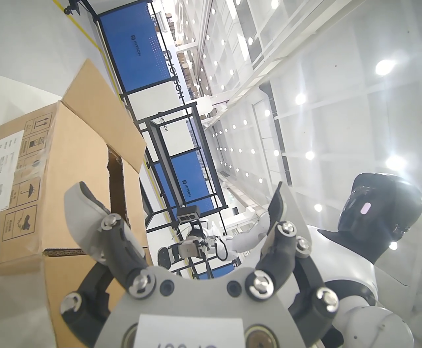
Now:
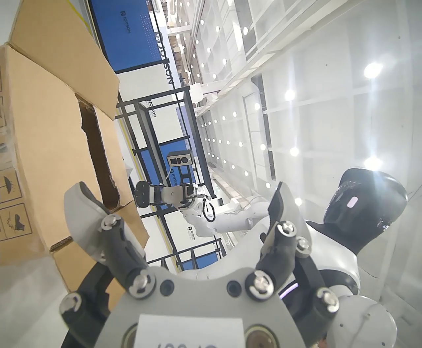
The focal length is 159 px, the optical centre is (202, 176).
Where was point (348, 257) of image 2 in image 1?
[364, 267]
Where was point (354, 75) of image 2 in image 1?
[366, 74]
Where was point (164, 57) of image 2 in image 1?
[173, 74]
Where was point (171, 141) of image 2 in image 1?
[182, 153]
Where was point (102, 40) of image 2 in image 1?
[116, 64]
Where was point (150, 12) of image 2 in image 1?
[157, 32]
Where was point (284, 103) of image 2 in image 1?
[295, 107]
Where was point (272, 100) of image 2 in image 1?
[282, 105]
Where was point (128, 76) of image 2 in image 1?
[140, 95]
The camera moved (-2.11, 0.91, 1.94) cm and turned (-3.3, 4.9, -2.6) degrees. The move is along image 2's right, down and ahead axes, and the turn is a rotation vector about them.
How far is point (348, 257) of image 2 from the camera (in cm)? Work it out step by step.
In image 1: (364, 267)
Lens distortion: too large to triangulate
Depth ~ 40.3 cm
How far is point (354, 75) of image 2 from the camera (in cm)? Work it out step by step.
In image 1: (366, 74)
Lens distortion: too large to triangulate
Depth ~ 307.6 cm
